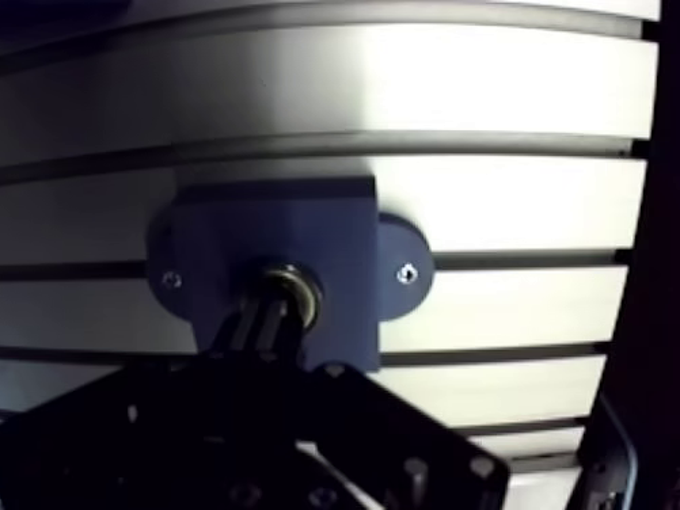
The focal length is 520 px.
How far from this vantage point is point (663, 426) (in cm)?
151.0

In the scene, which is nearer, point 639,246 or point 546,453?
point 546,453

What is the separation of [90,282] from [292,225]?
0.11 m

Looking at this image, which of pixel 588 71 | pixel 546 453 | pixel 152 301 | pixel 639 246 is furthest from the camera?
pixel 639 246

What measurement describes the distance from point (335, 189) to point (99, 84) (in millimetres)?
105

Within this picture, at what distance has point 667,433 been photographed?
1523mm

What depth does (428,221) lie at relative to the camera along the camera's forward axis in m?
0.20

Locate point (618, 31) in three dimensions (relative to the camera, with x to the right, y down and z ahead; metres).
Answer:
(0.111, -0.091, 0.174)

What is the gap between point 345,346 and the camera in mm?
202

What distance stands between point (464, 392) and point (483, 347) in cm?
2.5

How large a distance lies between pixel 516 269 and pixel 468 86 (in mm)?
81

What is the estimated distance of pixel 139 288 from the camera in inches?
8.83

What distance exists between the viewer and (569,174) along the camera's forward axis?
7.64 inches

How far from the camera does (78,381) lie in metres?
0.25

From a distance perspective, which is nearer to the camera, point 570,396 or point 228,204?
point 228,204

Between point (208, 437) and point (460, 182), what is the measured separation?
0.454 feet

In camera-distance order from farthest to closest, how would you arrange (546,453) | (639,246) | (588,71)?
1. (639,246)
2. (546,453)
3. (588,71)

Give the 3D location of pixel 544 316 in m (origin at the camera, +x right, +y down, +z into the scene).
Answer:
(0.093, 0.028, 0.223)

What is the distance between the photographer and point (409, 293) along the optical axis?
0.21 metres

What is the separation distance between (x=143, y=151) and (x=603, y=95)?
0.19m

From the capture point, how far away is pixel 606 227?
0.20 m

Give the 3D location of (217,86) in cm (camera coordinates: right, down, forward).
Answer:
(-4.6, -6.3, 18.5)

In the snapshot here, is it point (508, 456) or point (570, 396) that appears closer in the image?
point (570, 396)
